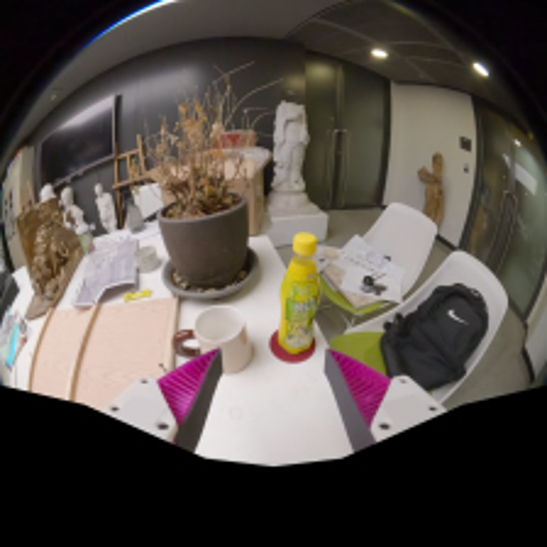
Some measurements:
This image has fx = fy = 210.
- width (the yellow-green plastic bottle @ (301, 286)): 5 centimetres.
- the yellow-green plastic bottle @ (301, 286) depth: 29 centimetres.
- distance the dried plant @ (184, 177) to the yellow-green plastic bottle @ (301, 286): 36 centimetres.
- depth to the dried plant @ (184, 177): 42 centimetres.
